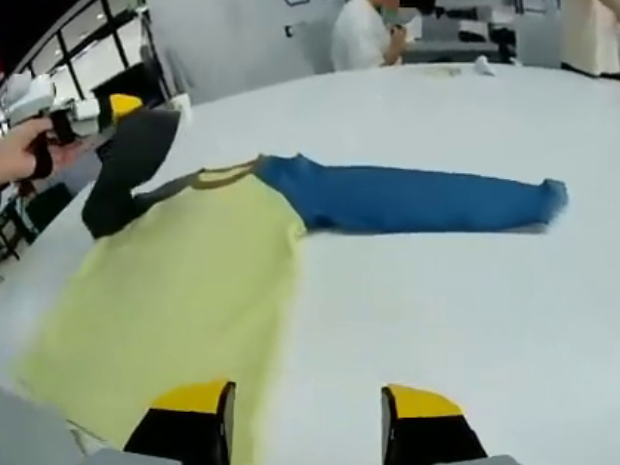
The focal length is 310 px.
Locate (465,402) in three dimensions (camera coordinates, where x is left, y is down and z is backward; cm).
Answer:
(-10.0, 10.6, -16.0)

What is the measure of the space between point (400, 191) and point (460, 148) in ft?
0.515

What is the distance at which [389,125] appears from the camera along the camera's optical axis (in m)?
0.528

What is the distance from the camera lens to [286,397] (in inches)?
7.52

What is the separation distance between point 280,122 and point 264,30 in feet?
7.472

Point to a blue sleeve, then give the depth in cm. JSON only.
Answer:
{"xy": [413, 200], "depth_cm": 32.9}

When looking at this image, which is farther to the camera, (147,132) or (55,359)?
(147,132)

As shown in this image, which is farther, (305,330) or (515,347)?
(305,330)

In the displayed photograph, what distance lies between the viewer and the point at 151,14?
2.244 metres

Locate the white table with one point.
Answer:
[576, 319]

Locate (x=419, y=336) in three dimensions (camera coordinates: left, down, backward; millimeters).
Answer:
(-80, 74, -208)

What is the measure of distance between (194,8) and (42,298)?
294.6 centimetres

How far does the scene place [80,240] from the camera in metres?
0.465

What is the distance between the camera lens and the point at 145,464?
0.050m

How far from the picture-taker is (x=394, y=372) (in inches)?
7.50

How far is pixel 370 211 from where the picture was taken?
0.328 metres

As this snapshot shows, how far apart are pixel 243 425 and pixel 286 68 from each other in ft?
9.315

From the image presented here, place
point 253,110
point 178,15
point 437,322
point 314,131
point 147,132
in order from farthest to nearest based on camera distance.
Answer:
point 178,15 → point 253,110 → point 314,131 → point 147,132 → point 437,322

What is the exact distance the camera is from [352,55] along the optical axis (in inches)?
44.82
